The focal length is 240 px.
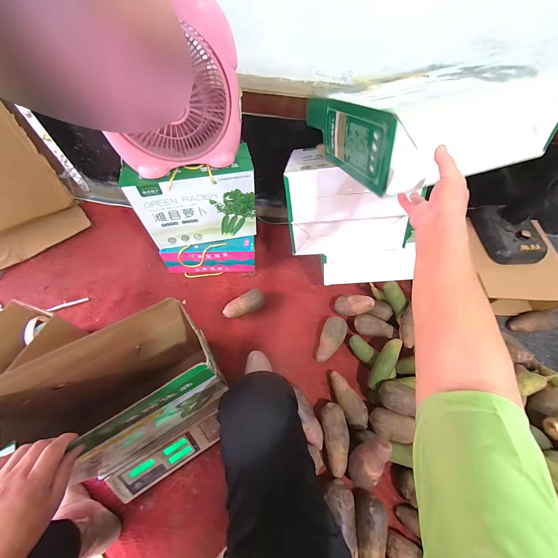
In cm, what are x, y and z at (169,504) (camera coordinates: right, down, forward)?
(-28.6, 58.8, 62.2)

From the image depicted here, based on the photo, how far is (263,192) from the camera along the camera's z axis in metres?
1.068

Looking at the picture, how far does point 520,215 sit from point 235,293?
110.4cm

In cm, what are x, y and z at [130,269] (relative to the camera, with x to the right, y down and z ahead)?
(-61.0, -4.1, 98.2)

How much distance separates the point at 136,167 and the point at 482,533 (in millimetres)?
803

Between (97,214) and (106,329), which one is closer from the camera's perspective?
(106,329)

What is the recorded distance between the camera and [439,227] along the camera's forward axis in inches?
11.77

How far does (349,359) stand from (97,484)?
0.803 m

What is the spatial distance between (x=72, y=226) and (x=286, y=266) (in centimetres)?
95.9

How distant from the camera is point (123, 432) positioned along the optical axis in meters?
0.390

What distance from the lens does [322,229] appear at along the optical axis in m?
0.747

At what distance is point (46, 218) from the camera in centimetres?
100.5

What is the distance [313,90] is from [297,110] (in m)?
0.091

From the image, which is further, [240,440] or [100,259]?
[100,259]

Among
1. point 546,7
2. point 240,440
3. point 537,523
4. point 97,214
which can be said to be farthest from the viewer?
point 97,214

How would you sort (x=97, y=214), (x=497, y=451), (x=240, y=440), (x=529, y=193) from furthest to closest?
(x=97, y=214) → (x=529, y=193) → (x=240, y=440) → (x=497, y=451)

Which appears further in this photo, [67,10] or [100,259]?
[100,259]

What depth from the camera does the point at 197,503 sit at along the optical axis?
2.095 ft

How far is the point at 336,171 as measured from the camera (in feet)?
1.918

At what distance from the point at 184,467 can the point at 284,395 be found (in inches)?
20.95

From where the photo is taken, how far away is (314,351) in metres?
0.842

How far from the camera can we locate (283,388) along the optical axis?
0.355 metres

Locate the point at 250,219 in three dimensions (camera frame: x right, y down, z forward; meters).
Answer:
(-0.101, -0.208, 0.840)
